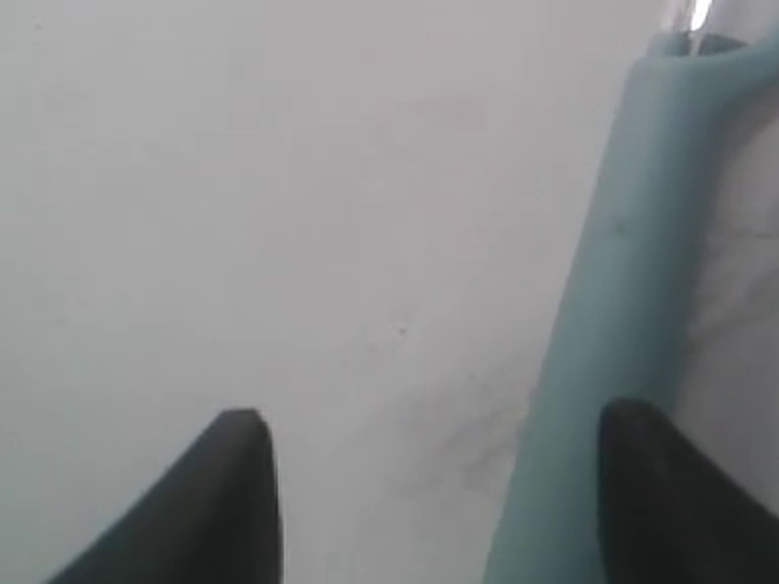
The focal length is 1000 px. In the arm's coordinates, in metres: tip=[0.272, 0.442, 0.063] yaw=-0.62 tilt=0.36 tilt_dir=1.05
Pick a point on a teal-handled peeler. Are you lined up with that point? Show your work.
Teal-handled peeler: pixel (627, 301)
Where the gripper would land: (434, 415)
Offset right in the picture ≈ 0.028 m
Offset up in the picture ≈ 0.021 m
Picture right, in the arm's axes = (cos(yaw), sin(yaw)) = (cos(-0.62), sin(-0.62)) = (0.814, -0.581)
Picture up, in the arm's axes = (-sin(yaw), cos(yaw)) = (0.581, 0.814)
Move = offset right * picture right + offset up * picture up = 0.028 * (0.814, -0.581) + 0.021 * (0.581, 0.814) = (0.035, 0.001) m
Target = tip + move = (0.272, 0.442) + (0.035, 0.001) = (0.307, 0.443) m
Length of the move = sqrt(0.035^2 + 0.001^2) = 0.035 m
Lined up (within 0.02 m)? 0.035 >= 0.02, so no
